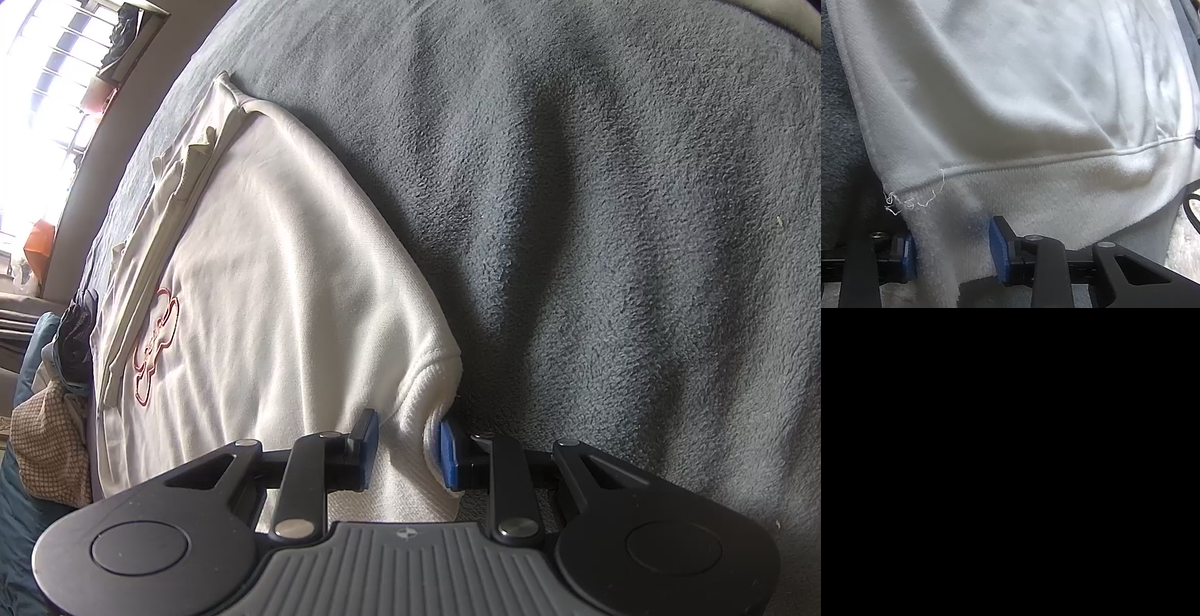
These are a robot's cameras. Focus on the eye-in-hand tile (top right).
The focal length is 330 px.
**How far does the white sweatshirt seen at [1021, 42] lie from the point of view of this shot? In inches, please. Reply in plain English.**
From the viewpoint of this photo, the white sweatshirt seen at [1021, 42] is 7.4 inches away.

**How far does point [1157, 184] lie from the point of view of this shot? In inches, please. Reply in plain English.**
From the viewpoint of this photo, point [1157, 184] is 11.0 inches away.

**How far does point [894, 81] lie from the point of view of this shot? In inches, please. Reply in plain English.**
From the viewpoint of this photo, point [894, 81] is 5.0 inches away.

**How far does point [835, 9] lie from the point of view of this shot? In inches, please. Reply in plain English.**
From the viewpoint of this photo, point [835, 9] is 4.3 inches away.

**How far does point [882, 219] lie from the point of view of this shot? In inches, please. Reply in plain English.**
From the viewpoint of this photo, point [882, 219] is 5.2 inches away.

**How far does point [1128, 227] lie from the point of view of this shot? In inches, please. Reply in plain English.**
From the viewpoint of this photo, point [1128, 227] is 9.7 inches away.

